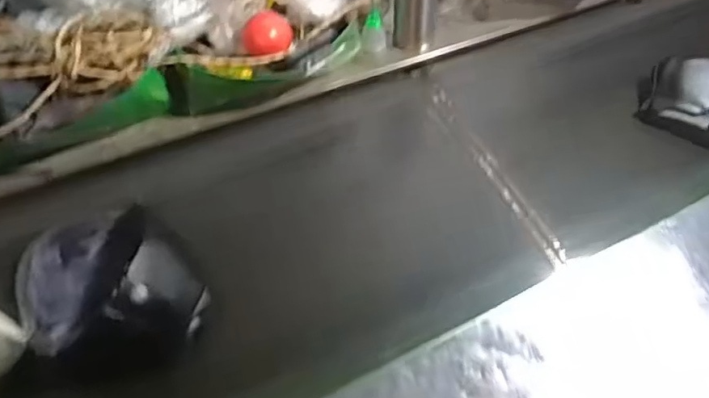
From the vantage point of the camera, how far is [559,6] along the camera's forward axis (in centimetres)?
108.0

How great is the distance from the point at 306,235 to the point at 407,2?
0.453 metres

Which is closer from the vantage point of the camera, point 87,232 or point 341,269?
point 87,232

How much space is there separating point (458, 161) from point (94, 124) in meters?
0.570

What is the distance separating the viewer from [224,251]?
1075 millimetres

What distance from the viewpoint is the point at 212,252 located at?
107.3cm

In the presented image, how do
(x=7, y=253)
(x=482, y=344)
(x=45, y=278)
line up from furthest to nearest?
1. (x=7, y=253)
2. (x=45, y=278)
3. (x=482, y=344)

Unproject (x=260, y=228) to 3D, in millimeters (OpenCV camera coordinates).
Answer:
(-160, 48, 1079)

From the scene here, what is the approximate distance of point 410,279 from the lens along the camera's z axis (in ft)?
3.341

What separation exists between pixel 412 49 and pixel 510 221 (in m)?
0.401

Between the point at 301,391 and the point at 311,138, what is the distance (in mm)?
437

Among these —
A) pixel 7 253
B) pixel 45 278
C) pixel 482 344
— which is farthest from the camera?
pixel 7 253

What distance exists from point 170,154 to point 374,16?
0.426 m

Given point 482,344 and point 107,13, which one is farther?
point 107,13

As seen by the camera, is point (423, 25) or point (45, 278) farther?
point (423, 25)

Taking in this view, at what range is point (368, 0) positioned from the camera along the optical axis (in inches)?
38.71

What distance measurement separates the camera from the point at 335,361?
104.9cm

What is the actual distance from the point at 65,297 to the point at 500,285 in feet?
1.988

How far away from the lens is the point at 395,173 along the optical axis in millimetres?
1049

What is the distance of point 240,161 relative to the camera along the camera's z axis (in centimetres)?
106.9

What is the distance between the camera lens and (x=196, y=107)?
38.88 inches

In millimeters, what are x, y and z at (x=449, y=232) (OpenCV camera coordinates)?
(163, 57, 981)

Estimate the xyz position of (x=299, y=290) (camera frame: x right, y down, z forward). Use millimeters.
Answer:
(-90, 158, 1075)
